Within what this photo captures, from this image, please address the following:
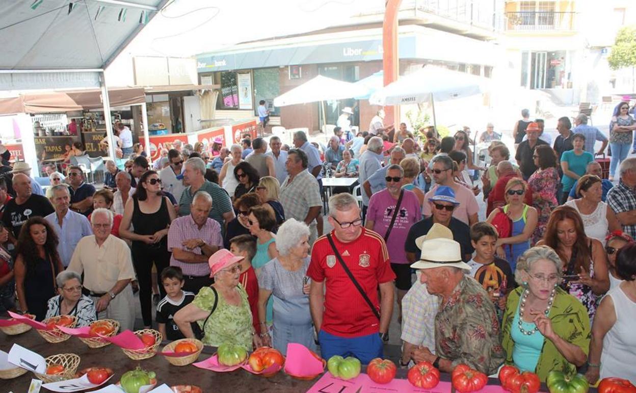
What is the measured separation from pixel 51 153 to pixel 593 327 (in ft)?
43.5

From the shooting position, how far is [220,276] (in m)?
3.17

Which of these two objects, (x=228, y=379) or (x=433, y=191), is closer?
(x=228, y=379)

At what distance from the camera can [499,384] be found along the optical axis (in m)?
2.40

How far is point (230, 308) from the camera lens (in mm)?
3215

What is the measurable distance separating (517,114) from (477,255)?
29543mm

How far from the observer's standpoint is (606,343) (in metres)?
2.85

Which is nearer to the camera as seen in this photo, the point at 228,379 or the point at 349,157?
the point at 228,379

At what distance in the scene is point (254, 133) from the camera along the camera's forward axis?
1766cm

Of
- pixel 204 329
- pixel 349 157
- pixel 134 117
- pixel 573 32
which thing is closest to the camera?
pixel 204 329

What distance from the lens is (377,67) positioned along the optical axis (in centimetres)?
2148

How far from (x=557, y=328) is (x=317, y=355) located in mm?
1237

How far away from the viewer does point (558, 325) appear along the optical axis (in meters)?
2.66

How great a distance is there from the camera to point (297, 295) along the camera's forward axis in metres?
3.64

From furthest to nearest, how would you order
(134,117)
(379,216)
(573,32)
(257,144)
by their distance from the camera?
(573,32) > (134,117) > (257,144) > (379,216)

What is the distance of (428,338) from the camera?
3.04m

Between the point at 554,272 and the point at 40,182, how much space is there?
9.51 m

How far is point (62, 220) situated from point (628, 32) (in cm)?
4349

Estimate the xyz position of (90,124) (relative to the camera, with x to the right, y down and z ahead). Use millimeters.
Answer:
(-5967, -1882, 13609)

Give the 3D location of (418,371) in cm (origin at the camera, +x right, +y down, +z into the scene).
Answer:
(47, 82, 243)

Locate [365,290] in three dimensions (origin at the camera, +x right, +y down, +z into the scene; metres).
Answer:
(0.30, 0.59, 3.28)

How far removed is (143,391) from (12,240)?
3888mm
